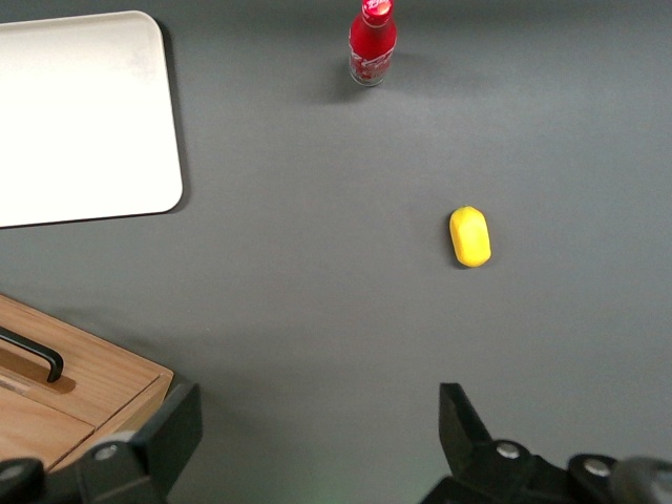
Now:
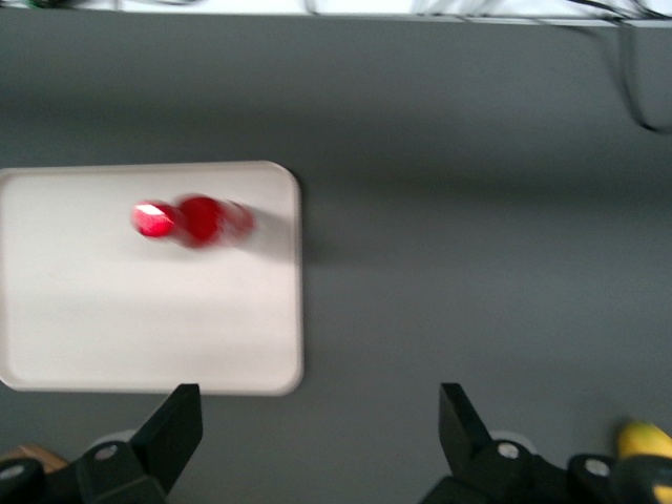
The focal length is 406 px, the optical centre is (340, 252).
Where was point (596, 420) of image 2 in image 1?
[431, 216]
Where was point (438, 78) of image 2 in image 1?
out of view
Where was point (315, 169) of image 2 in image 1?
[177, 18]
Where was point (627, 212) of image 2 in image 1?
[443, 36]
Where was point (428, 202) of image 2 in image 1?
[276, 39]
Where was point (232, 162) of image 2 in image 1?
[105, 16]
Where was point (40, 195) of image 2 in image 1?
out of view
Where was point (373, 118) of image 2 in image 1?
out of view
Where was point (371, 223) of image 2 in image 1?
[229, 62]
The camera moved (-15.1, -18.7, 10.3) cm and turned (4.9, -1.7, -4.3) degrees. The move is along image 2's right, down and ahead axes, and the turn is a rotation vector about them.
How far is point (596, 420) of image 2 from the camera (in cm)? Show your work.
In image 1: (431, 216)
Lens distortion: small
Without the rotation = (431, 216) rotated by (-4.9, 1.7, 4.3) degrees = (445, 258)
Disparity in y = 258 - 420 = -162 px
Pixels from centre = 258 - 252 = 6 px
Depth = (focal length * move down - pixels from centre * move ahead) / disparity = (406 * (-18.7) - 6 * 10.3) / (-162) = (-7592.2 - 61.8) / (-162) = -7654 / (-162) = 47.2 cm
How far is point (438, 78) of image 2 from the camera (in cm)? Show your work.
In image 1: out of view, so can't triangulate
Depth ≈ 45.4 cm
